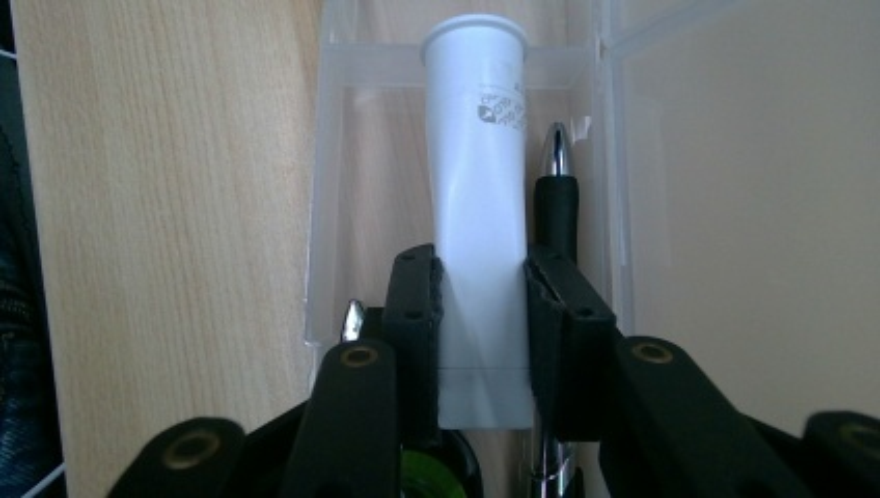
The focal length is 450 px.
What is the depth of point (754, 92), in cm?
13.3
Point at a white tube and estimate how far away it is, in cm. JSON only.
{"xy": [476, 187], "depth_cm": 8.3}
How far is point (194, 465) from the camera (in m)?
0.05
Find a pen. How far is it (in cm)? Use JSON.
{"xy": [559, 208], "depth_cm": 11.7}
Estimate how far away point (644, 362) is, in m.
0.07
